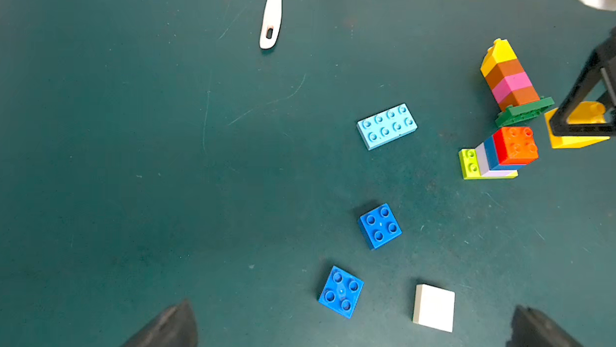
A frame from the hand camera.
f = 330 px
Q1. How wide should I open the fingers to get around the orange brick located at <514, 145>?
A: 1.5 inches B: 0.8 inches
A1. A: 1.5 inches

